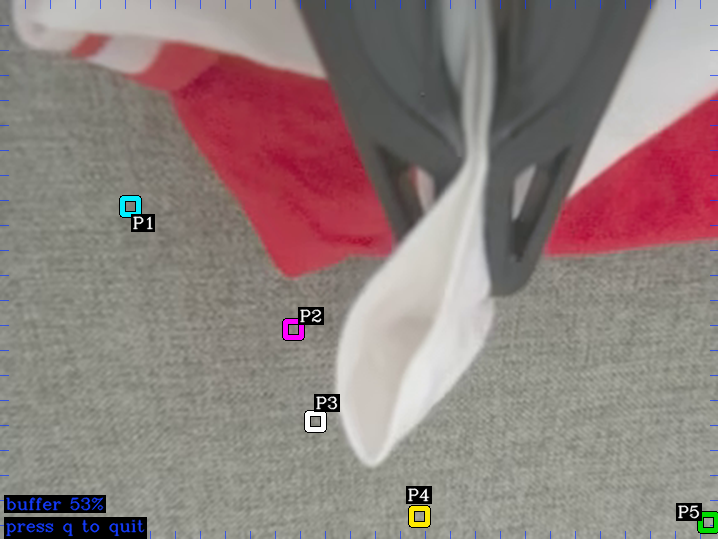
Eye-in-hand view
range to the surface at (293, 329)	5.3 inches
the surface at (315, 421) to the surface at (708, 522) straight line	3.4 inches
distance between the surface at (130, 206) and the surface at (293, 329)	1.2 inches
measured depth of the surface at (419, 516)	6.0 inches
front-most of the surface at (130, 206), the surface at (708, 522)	The surface at (130, 206)
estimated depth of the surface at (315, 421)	5.6 inches
